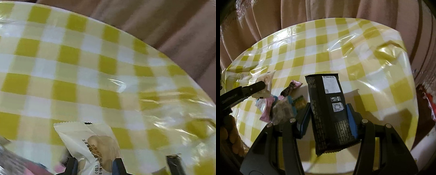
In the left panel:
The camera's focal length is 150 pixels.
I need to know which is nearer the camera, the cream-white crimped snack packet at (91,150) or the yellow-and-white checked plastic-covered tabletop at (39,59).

the cream-white crimped snack packet

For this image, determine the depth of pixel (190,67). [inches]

approx. 22.9 inches

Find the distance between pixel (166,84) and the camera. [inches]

approx. 16.0 inches

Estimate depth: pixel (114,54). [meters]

approx. 0.446 meters

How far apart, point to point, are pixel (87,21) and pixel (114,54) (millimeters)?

approx. 131 millimeters

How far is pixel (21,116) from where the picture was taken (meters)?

approx. 0.225 meters

